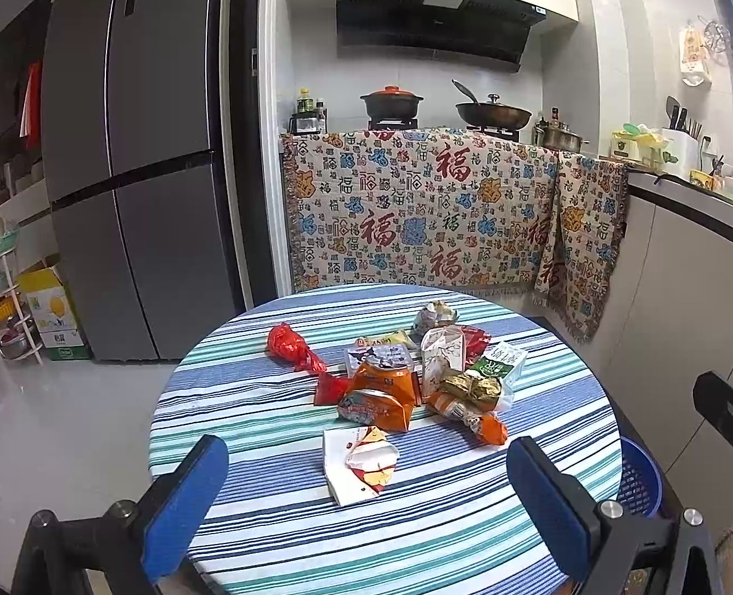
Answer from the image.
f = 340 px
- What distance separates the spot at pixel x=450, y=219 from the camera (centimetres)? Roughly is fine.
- That's 110 centimetres.
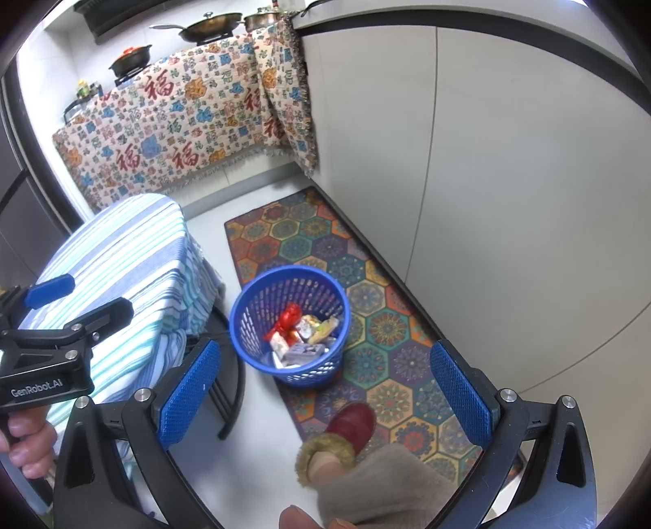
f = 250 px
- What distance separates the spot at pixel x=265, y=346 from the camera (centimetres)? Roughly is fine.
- That's 65 centimetres.
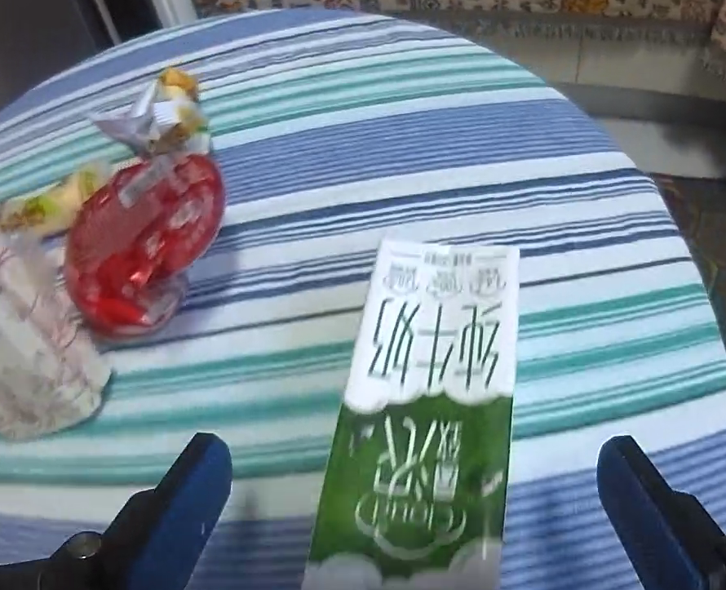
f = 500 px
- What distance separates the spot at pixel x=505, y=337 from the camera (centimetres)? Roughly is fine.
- That's 13 centimetres.
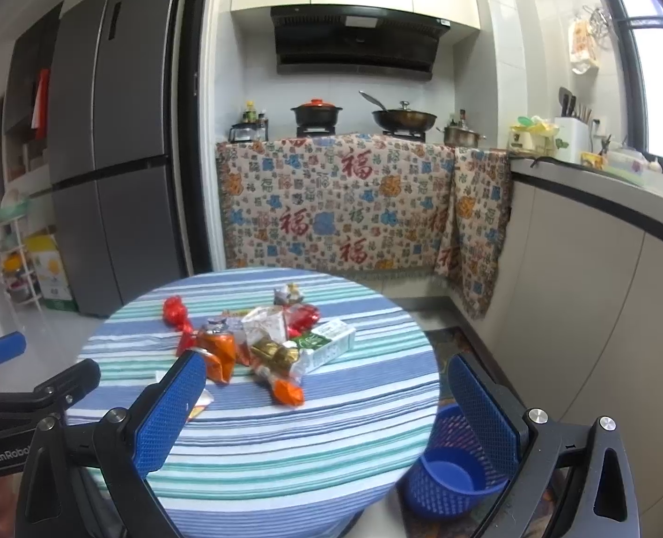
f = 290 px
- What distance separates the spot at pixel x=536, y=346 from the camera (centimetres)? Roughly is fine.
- That's 68 centimetres.
